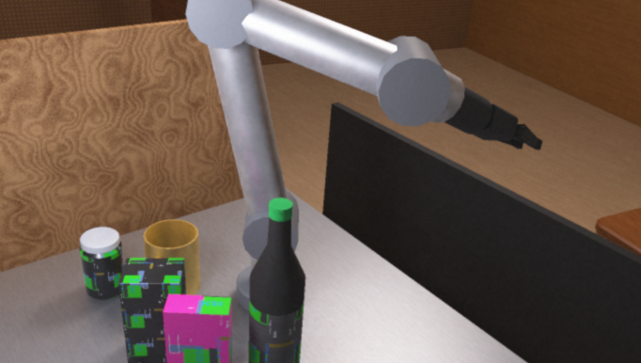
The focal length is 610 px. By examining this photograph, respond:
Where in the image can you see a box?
[198,347]

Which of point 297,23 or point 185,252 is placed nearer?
point 297,23

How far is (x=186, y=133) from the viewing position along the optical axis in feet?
4.554

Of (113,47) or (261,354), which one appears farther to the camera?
(113,47)

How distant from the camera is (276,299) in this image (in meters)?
0.796

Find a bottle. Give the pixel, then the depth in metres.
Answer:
[277, 296], 0.794 metres

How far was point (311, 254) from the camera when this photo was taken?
1199 mm

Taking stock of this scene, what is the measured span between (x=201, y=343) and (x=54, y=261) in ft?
1.511

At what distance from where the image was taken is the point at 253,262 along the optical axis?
1.022 metres

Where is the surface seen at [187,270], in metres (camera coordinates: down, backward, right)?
(0.150, -1.026, -0.225)

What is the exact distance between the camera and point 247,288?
1.037 metres

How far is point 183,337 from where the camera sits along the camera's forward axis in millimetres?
804

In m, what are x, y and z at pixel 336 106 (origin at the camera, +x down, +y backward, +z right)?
(-0.173, -1.427, 0.036)

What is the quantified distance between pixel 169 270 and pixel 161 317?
2.73 inches

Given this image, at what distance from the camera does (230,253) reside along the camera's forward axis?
3.879 feet

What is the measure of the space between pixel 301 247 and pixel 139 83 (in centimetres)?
47.8

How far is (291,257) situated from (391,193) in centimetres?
58.7

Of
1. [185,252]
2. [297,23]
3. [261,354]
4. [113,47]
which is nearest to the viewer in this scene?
[297,23]

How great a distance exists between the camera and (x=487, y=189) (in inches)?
44.62
